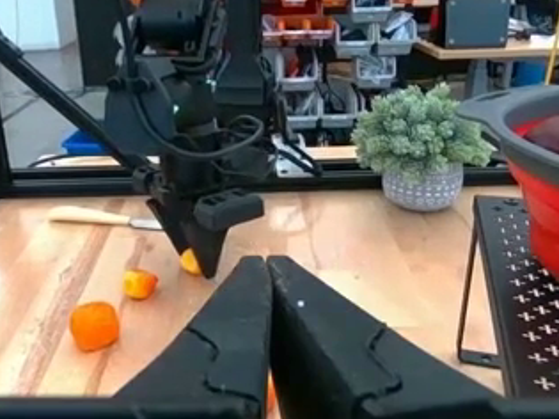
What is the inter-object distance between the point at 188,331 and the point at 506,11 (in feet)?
8.022

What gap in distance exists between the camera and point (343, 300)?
0.086 metres

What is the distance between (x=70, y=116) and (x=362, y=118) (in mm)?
379

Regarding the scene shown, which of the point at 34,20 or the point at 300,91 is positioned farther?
the point at 34,20

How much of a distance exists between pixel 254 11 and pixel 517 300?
0.502 metres

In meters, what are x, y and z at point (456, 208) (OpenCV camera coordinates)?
(0.214, -0.002, 0.737)

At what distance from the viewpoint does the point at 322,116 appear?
236.6cm

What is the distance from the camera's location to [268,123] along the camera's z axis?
745 mm

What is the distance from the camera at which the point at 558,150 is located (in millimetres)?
295

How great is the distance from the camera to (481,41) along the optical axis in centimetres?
225.6

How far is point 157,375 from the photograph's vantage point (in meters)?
0.062

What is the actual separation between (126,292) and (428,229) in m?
0.350

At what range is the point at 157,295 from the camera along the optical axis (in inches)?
21.79

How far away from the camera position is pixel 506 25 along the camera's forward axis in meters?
2.249

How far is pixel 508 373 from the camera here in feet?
0.866

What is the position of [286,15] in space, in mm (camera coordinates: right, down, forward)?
(24, -786, 2300)

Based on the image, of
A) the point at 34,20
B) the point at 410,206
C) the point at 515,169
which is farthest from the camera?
the point at 34,20

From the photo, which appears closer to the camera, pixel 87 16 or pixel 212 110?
pixel 212 110

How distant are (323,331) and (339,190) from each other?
2.365ft

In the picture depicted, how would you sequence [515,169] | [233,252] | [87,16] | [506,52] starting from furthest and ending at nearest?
[87,16] → [506,52] → [233,252] → [515,169]

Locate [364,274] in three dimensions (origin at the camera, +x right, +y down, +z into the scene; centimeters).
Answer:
(8.3, 6.4, 59.5)

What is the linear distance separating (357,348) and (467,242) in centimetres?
62.1

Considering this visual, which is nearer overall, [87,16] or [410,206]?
[410,206]
